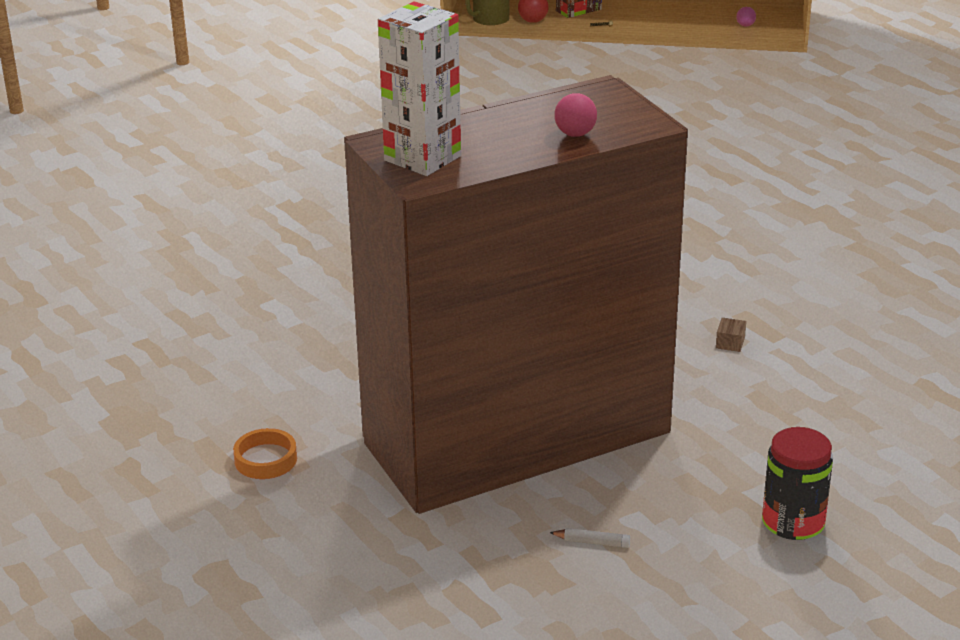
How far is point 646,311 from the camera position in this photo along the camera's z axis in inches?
96.38

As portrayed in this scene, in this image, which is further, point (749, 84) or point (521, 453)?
point (749, 84)

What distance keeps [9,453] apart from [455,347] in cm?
72.6

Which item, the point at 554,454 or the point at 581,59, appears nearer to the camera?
the point at 554,454

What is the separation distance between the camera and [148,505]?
246.4 centimetres

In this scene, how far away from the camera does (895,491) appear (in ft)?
8.10

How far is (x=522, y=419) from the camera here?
2441 millimetres

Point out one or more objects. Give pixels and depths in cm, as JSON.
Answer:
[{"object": "ball", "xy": [575, 115], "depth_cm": 227.3}, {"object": "jar", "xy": [797, 483], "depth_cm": 232.2}]

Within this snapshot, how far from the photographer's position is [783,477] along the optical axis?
91.63 inches

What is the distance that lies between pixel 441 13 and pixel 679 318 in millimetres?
872

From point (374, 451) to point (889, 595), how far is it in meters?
0.76

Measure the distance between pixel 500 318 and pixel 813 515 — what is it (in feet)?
1.64

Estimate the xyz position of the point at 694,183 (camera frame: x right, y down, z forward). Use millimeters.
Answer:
(399, -254, 3241)

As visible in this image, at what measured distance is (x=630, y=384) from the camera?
2504 mm

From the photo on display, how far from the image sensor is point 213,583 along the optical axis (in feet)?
7.62

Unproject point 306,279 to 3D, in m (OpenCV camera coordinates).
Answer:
(-0.296, -0.069, 2.972)

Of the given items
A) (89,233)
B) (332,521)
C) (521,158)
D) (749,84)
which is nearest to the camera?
(521,158)

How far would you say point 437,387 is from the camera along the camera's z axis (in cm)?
234.1
